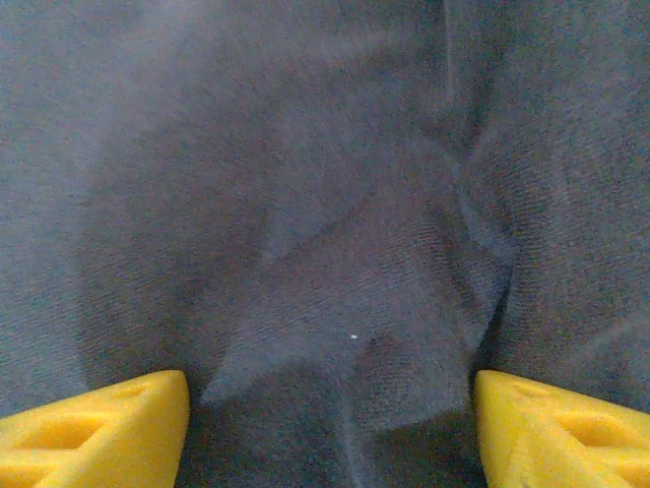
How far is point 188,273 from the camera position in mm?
102

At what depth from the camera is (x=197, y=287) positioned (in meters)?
0.102

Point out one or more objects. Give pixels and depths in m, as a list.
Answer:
- dark cloth [325,204]: 0.104 m

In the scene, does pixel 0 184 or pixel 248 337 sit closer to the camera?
pixel 248 337

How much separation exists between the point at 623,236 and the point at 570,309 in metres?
0.020

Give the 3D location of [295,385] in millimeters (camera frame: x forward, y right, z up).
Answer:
(97, -8, -36)

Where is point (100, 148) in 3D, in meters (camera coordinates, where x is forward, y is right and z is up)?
(0.119, -0.069, 0.028)

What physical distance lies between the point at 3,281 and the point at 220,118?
0.079 metres

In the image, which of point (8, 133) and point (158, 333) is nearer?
point (158, 333)

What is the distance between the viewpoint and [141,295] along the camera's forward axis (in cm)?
10.1

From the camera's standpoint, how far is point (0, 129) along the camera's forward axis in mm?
129

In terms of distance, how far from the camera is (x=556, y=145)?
91 millimetres

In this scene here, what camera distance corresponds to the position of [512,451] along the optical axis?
74 mm

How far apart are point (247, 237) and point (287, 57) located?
0.173 ft

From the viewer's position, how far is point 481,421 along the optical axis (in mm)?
89

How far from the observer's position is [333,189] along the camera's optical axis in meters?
0.105

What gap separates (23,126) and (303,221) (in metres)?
0.101
